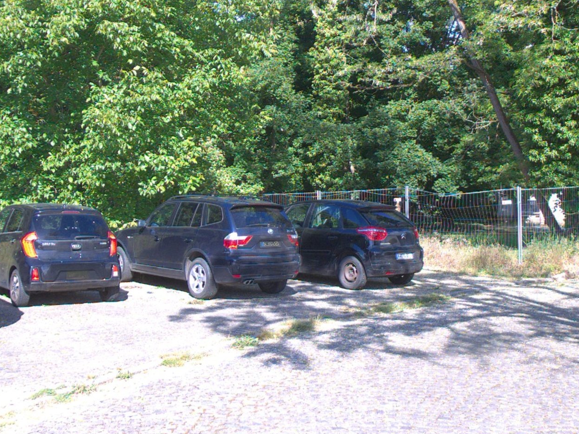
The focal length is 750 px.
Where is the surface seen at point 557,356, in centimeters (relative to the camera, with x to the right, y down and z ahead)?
(287, 142, 806)

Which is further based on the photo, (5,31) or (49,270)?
(5,31)

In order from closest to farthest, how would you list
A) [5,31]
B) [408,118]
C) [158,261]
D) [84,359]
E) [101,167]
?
[84,359] < [158,261] < [5,31] < [101,167] < [408,118]

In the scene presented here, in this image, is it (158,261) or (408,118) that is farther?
(408,118)

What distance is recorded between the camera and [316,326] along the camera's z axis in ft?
33.1

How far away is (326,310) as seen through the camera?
11.6 metres

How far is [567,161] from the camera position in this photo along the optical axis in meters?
20.5

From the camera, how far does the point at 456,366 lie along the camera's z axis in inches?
294

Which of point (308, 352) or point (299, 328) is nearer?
point (308, 352)

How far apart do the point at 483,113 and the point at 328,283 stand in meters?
21.1

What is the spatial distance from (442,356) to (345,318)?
10.4 feet

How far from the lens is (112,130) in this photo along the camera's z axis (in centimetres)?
1757

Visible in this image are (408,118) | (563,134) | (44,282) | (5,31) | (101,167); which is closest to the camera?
(44,282)

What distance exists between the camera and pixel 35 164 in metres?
20.4

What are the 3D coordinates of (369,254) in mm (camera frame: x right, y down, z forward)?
(1511, 677, 14087)

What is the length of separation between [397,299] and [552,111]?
30.8 ft

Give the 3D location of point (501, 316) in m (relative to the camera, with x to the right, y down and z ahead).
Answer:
(3.09, 1.38, 10.96)

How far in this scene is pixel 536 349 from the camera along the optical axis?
843cm

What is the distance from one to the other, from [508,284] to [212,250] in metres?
7.03

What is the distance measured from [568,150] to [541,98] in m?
1.54

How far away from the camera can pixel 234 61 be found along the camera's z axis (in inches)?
851

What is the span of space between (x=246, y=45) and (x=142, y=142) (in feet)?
12.5

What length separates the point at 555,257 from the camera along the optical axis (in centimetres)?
1824
